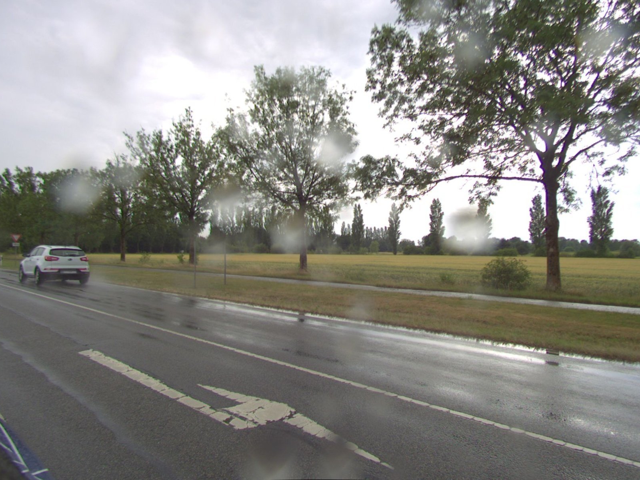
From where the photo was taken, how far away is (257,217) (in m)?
26.5

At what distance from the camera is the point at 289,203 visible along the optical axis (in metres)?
22.9

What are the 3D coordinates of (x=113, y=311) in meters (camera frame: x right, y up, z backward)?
(-4.99, -1.67, -9.66)

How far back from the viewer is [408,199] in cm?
1931

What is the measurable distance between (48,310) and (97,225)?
48.8 m

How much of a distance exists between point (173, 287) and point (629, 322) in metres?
16.2

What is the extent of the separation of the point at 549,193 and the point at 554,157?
1.47 m

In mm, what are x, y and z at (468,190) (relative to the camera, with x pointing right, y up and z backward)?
(7240, 2341, -19402)

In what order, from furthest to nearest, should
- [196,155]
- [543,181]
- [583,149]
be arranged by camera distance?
[196,155], [583,149], [543,181]

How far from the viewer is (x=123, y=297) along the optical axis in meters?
12.2

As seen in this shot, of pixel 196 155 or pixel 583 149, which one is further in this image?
pixel 196 155

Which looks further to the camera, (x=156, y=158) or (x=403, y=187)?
(x=156, y=158)

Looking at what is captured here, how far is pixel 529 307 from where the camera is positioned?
10776 mm

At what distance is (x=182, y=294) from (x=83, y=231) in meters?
48.3

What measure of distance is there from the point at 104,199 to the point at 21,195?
29.0 meters

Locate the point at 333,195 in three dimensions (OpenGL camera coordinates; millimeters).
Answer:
(840, 2612, -23904)

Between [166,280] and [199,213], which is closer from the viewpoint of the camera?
[166,280]

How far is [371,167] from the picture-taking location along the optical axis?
1693cm

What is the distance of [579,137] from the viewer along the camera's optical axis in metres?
14.3

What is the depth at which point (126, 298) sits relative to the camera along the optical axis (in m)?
12.2

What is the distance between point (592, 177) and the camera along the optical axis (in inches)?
658

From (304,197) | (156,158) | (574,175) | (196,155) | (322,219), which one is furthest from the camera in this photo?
(156,158)

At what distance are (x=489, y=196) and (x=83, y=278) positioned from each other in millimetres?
17907
